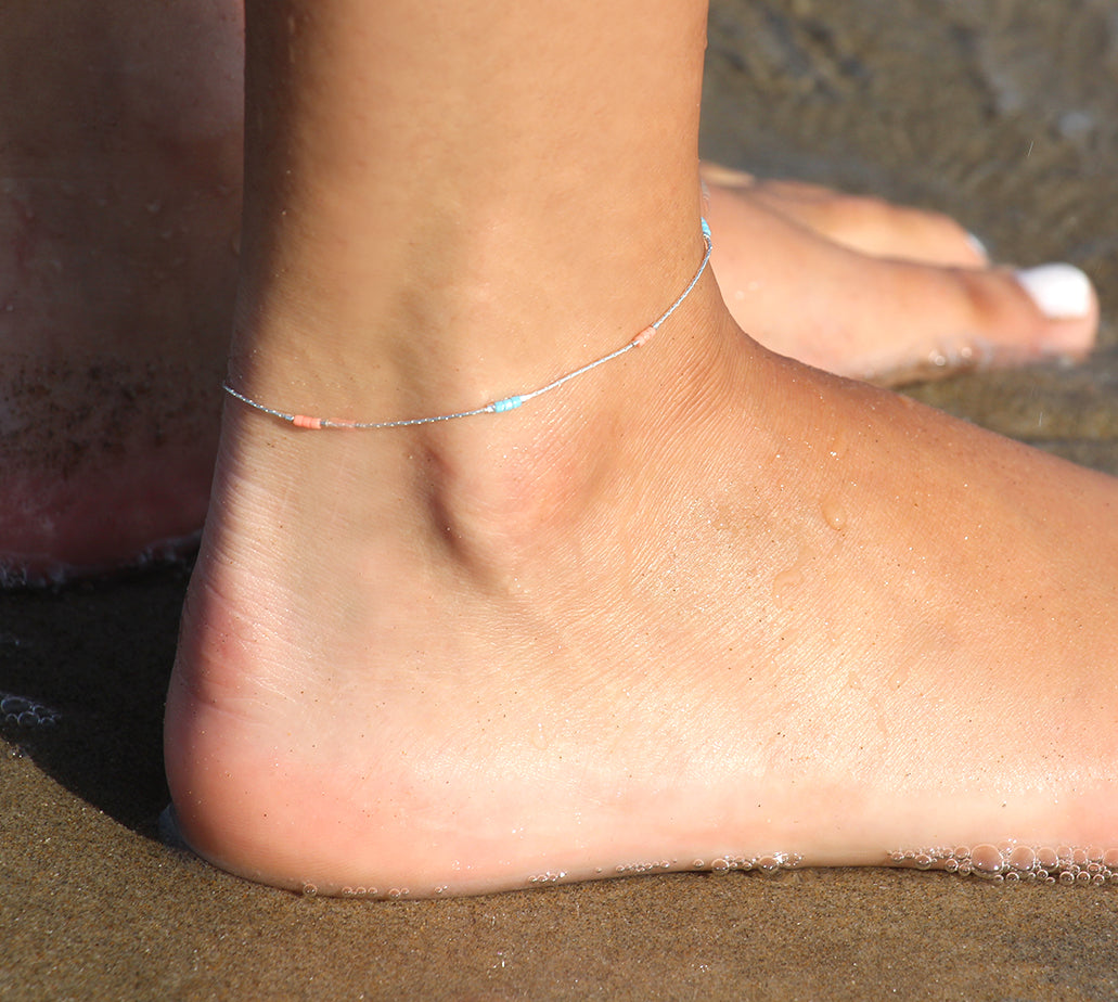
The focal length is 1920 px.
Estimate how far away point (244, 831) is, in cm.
30.8
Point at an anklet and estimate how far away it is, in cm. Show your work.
Position in the image: (497, 403)
Opposite edges: (242, 400), (697, 283)
Size in pixels = √((697 - 242)² + (400 - 283)²) = 470 px
True size ≈ 7.3 cm
Depth = focal length · true size / size in pixels = 1920 · 7.3 / 470 = 29.8 cm
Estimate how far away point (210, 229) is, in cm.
36.8
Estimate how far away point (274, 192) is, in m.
0.28
